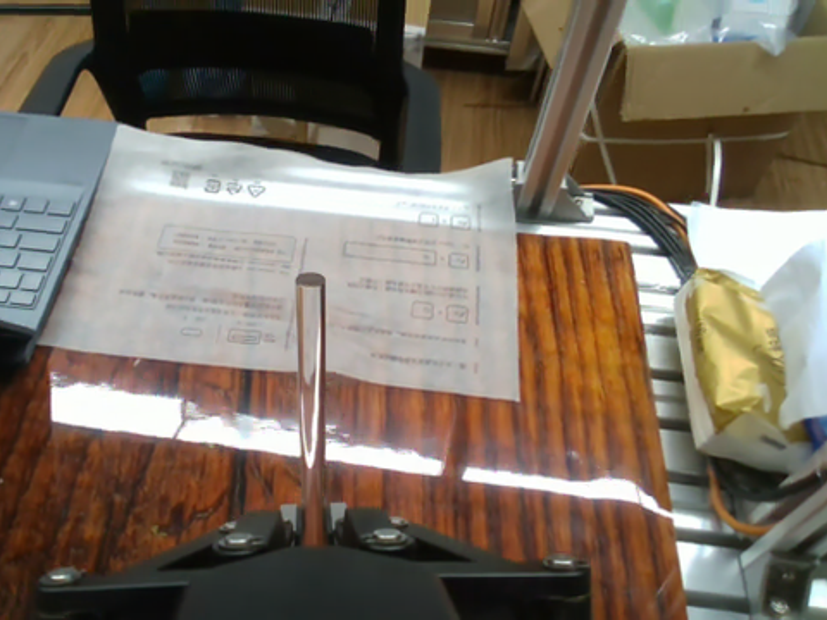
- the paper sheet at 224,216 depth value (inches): 24.9
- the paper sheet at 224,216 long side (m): 0.339
